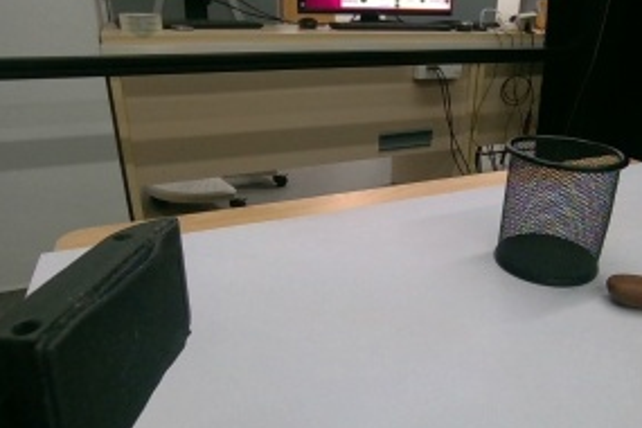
(1) How far should the jaws open to grab the cup at pixel (562,167) (inches)? Tell me briefly.
Solution: 2.9 inches
(2) distance from camera to the cup at pixel (562,167) (inches)? Answer in a sentence.
Solution: It's about 13.3 inches away.
